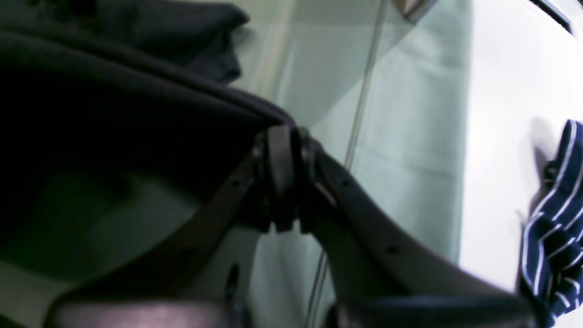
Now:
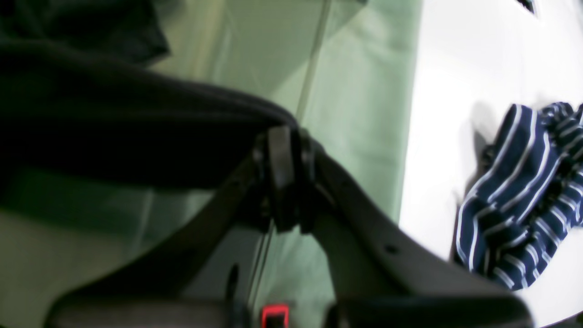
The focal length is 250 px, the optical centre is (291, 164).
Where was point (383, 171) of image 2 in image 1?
[440, 186]
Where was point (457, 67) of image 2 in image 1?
[511, 82]
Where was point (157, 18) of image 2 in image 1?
[233, 46]
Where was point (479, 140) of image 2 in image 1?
[540, 157]
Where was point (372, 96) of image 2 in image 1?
[425, 111]
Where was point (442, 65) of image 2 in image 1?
[495, 81]
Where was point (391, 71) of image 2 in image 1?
[443, 87]
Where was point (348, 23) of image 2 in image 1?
[399, 43]
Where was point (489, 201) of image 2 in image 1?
[554, 221]
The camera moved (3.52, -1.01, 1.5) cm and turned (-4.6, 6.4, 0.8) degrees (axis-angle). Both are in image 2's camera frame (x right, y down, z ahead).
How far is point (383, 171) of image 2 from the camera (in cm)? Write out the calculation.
Same point in image 1: (440, 186)
Lens distortion: small
With the camera's turn undone = (440, 186) rotated by (4.6, -6.4, -0.8) degrees = (404, 163)
Disparity in x = 404 - 383 = 21 px
Pixels from centre = 404 - 291 = 113 px
Depth = (focal length * move right - pixels from centre * move ahead) / disparity = (250 * 3.52 - 113 * 1.5) / 21 = (880 - 169.5) / 21 = 710.5 / 21 = 33.8 cm
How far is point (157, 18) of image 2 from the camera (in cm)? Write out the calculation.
Same point in image 1: (233, 46)
Lens distortion: small
With the camera's turn undone = (233, 46) rotated by (4.6, -6.4, -0.8) degrees = (197, 17)
Disparity in x = 197 - 157 = 40 px
Pixels from centre = 197 - 291 = -94 px
Depth = (focal length * move right - pixels from centre * move ahead) / disparity = (250 * 3.52 - (-94) * 1.5) / 40 = (880 - (-141)) / 40 = 1021 / 40 = 25.5 cm
